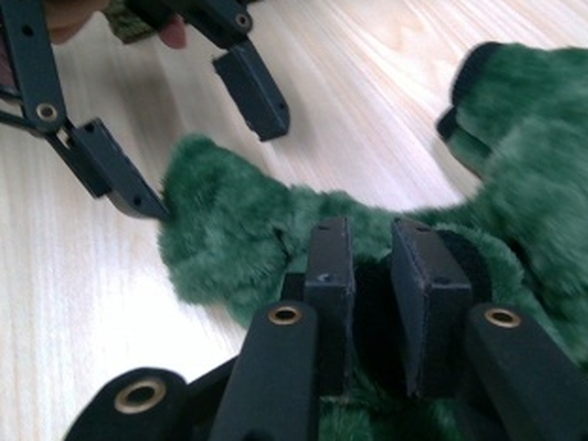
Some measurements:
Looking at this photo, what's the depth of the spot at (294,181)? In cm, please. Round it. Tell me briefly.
20 centimetres, roughly.
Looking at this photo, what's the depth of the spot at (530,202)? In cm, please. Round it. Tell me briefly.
11 centimetres, roughly.
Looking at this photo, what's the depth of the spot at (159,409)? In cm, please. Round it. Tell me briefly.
6 centimetres, roughly.
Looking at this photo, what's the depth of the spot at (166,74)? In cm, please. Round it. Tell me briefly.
25 centimetres, roughly.
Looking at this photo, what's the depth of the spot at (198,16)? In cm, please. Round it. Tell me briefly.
16 centimetres, roughly.
